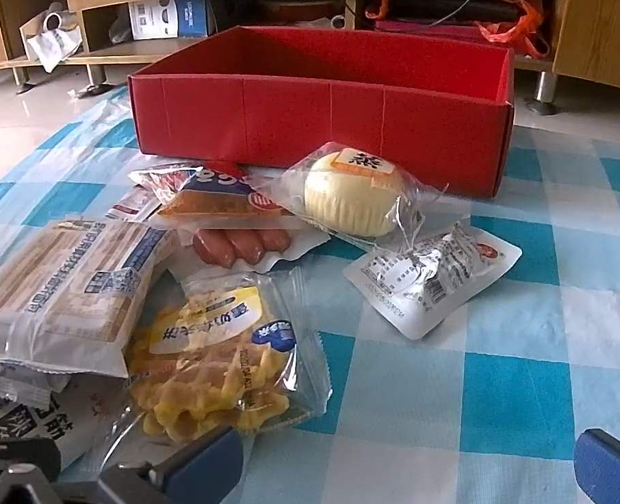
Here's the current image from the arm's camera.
Operator: what is distance of the spot at (x=595, y=285) to the camera
Reply in plain English.
Robot: Looks like 0.266 metres.
Operator: What's the camera's distance to the spot at (x=473, y=460)? Reply in plain English.
Robot: Maybe 0.199 metres.
Operator: Given the spot at (x=554, y=122) and the spot at (x=363, y=136), return the one farther from the camera. Reply in plain English.
Robot: That would be the spot at (x=554, y=122).
Operator: dist the spot at (x=595, y=285) to the spot at (x=554, y=122)? Reply in plain English.
Robot: I get 0.816 metres.
Operator: How far does the spot at (x=470, y=161) lie from the point of view of this shot? Reply in plain English.
Robot: Approximately 0.327 metres.
Operator: How far off is the spot at (x=359, y=296) from whoever took this picture? Reply in plain English.
Robot: It's 0.275 metres away.
Operator: Along the viewing direction, how far away is the spot at (x=430, y=351)? Reply in plain English.
Robot: The spot at (x=430, y=351) sits about 0.244 metres away.
Operator: Measure the spot at (x=359, y=296) to the spot at (x=363, y=136), straight line. Reply in plain English.
Robot: They're about 0.126 metres apart.
